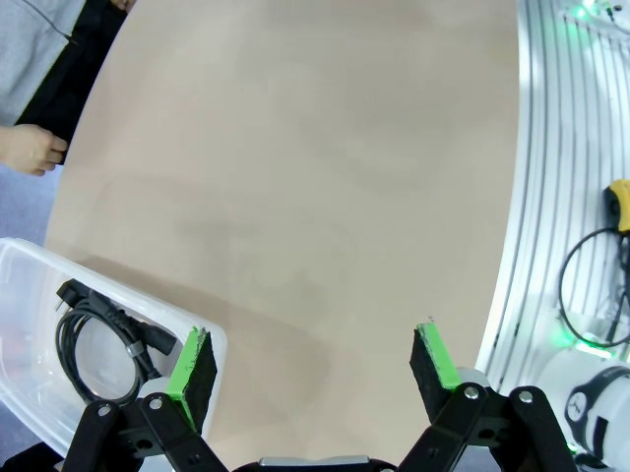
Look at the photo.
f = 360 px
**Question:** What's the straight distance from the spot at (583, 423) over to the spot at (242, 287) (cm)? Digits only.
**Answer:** 44.6

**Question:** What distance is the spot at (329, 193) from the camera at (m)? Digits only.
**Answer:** 0.376

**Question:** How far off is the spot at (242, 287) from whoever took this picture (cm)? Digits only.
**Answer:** 37.9

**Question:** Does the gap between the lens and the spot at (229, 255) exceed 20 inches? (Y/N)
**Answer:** N

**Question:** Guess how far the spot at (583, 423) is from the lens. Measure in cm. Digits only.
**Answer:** 30.3

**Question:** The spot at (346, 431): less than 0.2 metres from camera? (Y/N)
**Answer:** N

